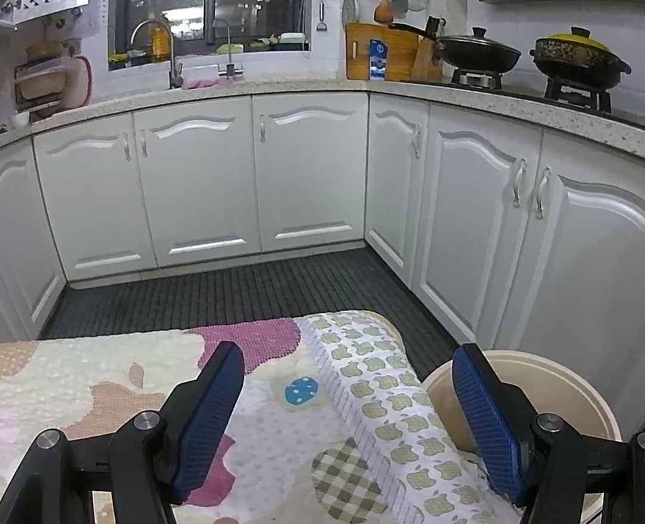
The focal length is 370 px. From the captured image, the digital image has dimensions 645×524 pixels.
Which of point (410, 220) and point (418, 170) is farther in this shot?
point (410, 220)

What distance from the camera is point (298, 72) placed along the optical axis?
68.54 inches

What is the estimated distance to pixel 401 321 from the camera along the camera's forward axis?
1.21 meters

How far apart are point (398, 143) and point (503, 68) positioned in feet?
1.60

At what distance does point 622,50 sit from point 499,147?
681 millimetres

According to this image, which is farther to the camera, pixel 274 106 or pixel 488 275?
pixel 274 106

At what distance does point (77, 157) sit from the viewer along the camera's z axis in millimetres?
1148

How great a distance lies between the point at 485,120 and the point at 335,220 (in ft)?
3.00

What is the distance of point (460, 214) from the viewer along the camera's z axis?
0.93 metres

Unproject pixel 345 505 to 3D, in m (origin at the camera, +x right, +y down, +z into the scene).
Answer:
(0.013, 0.173, 0.220)

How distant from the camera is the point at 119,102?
1.11 meters

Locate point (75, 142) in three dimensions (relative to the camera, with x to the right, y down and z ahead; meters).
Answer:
(-0.957, -0.450, 1.121)

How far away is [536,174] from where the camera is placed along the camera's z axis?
63.8 cm

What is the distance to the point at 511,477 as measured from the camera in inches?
2.47

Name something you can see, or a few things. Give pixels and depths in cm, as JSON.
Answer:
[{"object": "sink", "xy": [176, 77], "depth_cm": 147.7}]

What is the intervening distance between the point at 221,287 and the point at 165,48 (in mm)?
1228

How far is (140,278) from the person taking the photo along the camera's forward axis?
1.46m

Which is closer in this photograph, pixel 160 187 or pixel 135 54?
pixel 160 187
